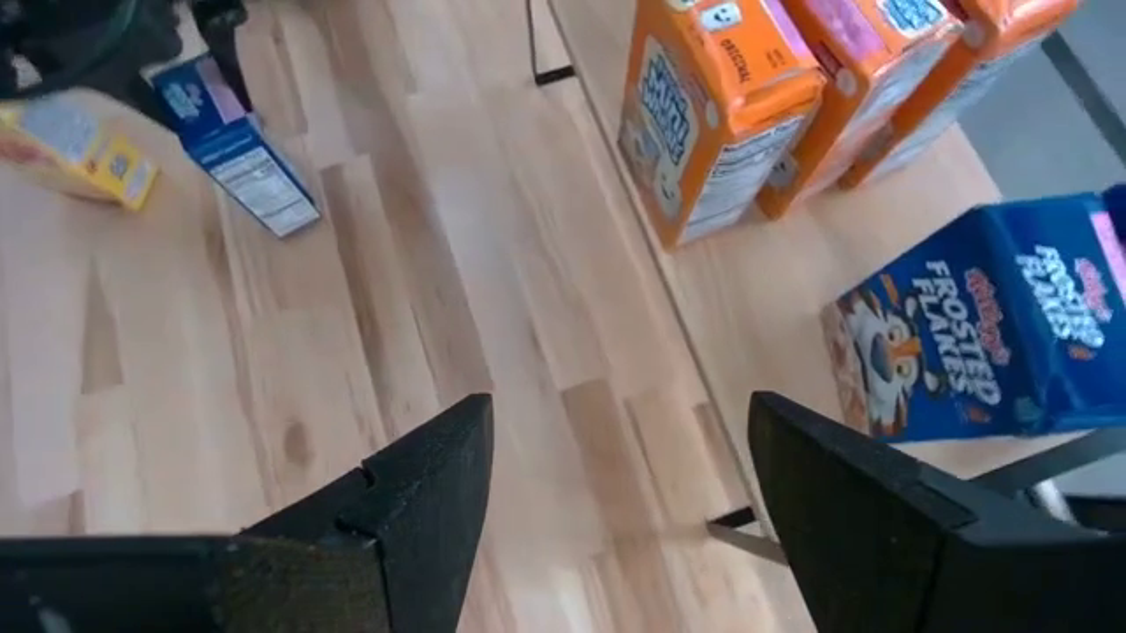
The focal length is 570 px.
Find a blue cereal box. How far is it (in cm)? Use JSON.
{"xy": [975, 336], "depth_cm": 19.1}
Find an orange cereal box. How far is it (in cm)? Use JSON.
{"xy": [1010, 25], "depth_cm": 20.5}
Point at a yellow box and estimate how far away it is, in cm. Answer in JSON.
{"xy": [83, 160], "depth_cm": 41.8}
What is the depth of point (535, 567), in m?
0.401
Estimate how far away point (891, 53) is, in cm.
19.9
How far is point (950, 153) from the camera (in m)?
0.325
